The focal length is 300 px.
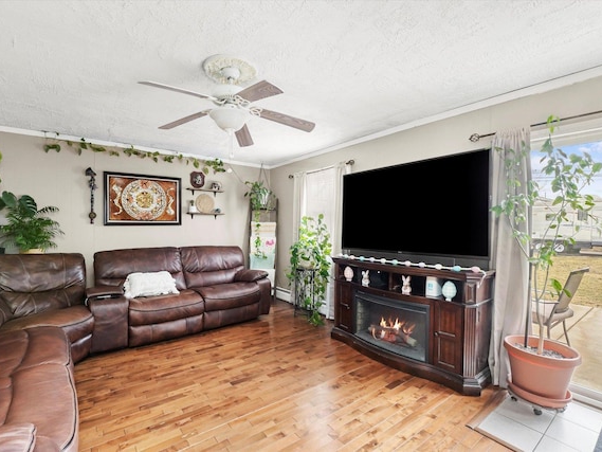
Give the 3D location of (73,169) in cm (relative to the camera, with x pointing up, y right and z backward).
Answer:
(73, -296, -382)

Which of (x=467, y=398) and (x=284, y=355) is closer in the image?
(x=467, y=398)

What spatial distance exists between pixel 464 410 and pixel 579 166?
1891mm

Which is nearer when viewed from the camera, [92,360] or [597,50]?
[597,50]

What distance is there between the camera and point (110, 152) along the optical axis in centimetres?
402

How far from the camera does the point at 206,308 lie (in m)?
3.64

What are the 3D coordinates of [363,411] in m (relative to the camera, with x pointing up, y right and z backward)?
(-1.33, 0.44, -2.16)

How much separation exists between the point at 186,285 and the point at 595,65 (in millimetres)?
4581

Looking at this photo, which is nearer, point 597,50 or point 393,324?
point 597,50

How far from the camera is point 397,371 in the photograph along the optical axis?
2796 mm

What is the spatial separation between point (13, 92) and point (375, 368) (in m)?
4.04

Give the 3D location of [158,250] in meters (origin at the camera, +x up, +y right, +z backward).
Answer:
(-0.34, -1.99, -4.11)

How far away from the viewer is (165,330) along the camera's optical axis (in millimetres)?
3329

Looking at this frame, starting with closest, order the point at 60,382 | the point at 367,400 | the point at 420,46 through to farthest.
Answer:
the point at 60,382 < the point at 420,46 < the point at 367,400

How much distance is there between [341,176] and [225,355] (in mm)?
2585

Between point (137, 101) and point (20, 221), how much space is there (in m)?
2.13

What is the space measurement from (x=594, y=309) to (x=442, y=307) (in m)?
1.10

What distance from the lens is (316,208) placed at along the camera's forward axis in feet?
15.0

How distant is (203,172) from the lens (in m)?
4.85

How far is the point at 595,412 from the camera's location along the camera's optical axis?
217 cm

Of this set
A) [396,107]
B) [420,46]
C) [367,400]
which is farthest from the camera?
[396,107]

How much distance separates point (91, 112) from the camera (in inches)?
117

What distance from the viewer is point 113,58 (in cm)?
201
